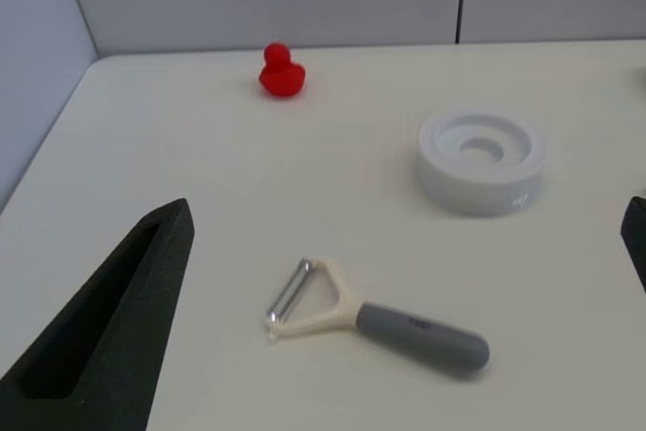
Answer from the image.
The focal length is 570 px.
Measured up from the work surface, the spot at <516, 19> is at 2.7 centimeters.
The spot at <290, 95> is 0.0 centimeters above the work surface.
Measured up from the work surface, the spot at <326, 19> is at 3.3 centimeters.
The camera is 31.1 centimeters above the work surface.
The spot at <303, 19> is 3.4 centimeters above the work surface.
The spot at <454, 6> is 4.4 centimeters above the work surface.
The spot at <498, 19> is 2.8 centimeters above the work surface.
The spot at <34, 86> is 4.2 centimeters above the work surface.
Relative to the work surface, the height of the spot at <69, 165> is 0.0 centimeters.
